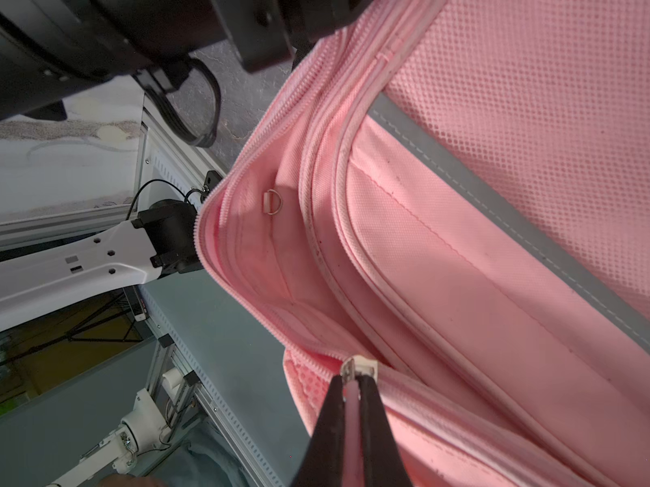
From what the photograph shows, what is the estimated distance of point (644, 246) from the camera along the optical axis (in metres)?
0.091

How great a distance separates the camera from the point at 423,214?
0.395ft

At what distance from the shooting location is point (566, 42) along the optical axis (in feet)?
0.282

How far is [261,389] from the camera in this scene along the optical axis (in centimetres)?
57.5

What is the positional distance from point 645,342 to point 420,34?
140 millimetres

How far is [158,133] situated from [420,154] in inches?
22.76

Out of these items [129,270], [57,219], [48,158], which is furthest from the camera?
[57,219]

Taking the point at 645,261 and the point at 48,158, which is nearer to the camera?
the point at 645,261

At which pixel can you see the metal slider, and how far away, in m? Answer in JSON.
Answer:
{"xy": [358, 366], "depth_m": 0.095}

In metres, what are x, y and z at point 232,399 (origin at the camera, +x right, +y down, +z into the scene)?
(-0.208, 0.333, 0.658)

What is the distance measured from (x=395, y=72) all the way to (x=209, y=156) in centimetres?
43.6

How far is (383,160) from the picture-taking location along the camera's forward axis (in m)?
0.121

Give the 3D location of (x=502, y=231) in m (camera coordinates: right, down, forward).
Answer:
(0.073, -0.005, 0.106)

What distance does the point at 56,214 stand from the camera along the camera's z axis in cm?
59.1

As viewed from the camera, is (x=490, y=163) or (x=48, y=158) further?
(x=48, y=158)

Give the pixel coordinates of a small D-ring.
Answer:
(269, 203)

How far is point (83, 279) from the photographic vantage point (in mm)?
314

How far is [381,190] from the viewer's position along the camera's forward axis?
0.425ft

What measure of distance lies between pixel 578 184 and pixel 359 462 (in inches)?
4.55
